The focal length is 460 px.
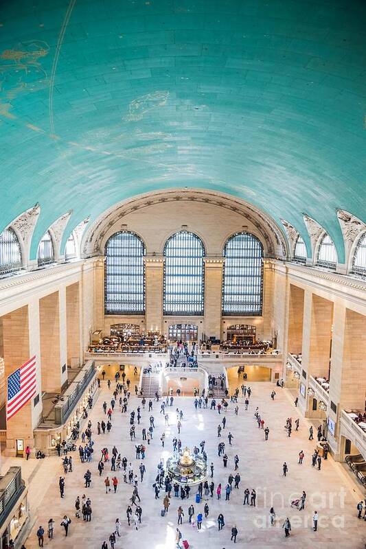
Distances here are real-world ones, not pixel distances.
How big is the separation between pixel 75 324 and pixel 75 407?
32.7ft

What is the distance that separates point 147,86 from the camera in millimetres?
13008

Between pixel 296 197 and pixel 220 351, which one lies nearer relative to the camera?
pixel 296 197

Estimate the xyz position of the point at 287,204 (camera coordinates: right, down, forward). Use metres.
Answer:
(6.44, -4.30, 28.56)

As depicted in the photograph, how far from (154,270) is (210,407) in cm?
1532

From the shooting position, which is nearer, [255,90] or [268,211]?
[255,90]

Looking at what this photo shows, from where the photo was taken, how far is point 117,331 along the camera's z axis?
4509 centimetres

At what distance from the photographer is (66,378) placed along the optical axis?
32.2 metres

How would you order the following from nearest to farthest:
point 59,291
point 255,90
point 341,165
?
1. point 255,90
2. point 341,165
3. point 59,291

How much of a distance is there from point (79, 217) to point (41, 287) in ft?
23.4

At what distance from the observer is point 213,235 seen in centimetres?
4366

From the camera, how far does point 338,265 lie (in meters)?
25.7

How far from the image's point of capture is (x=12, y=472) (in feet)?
60.2

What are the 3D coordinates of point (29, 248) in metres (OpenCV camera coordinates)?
(-8.11, -1.40, 24.48)

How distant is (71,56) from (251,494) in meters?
19.4

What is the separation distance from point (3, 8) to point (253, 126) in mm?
9666

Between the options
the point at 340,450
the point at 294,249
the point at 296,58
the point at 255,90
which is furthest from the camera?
the point at 294,249

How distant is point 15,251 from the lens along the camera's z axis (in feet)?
75.8

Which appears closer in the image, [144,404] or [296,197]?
[296,197]

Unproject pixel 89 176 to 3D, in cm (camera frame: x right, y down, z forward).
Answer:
(-471, -493, 2333)

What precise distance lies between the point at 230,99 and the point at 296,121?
2302 millimetres

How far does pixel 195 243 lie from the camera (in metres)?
44.2

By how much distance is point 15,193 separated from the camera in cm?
1864
